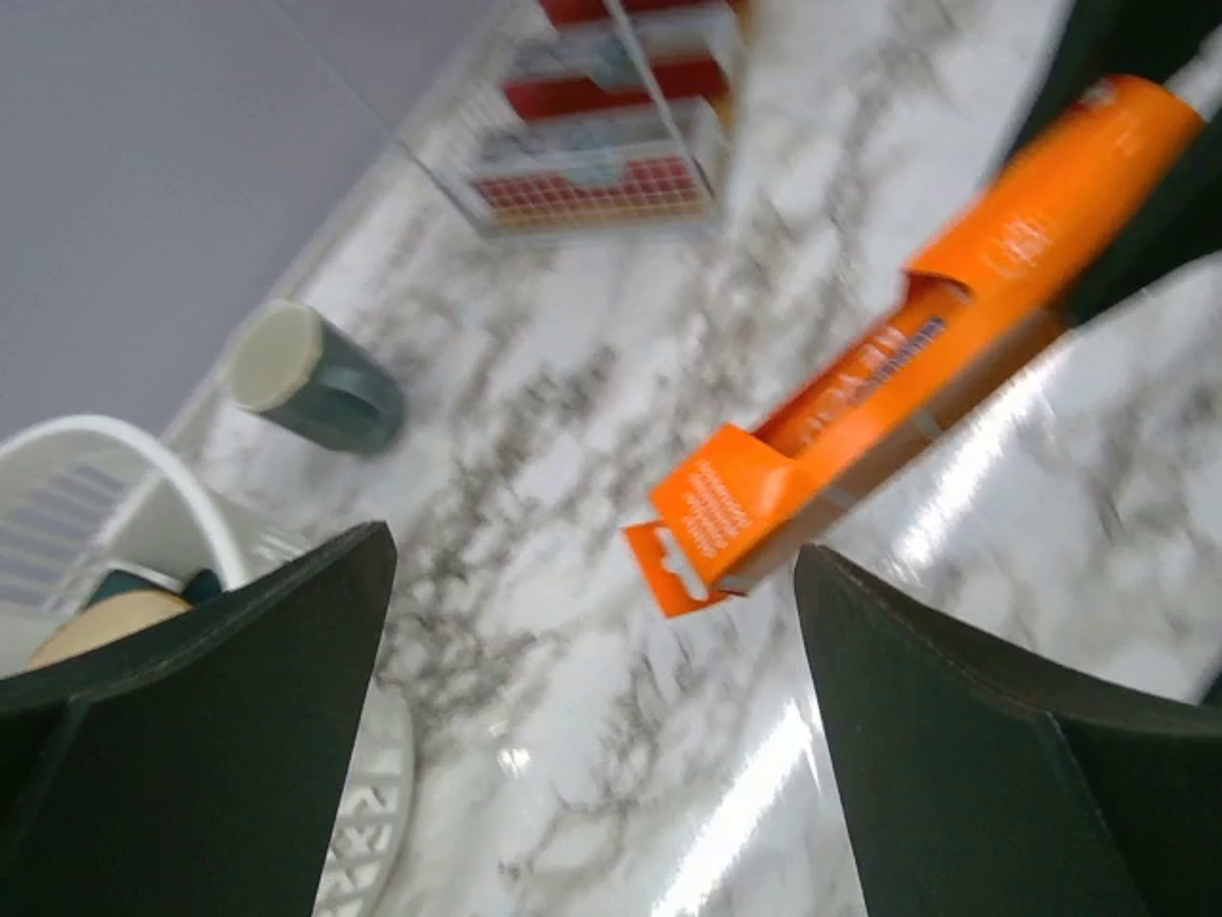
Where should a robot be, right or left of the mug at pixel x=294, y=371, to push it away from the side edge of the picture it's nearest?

Left

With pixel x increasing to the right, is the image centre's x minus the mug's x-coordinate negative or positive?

Positive

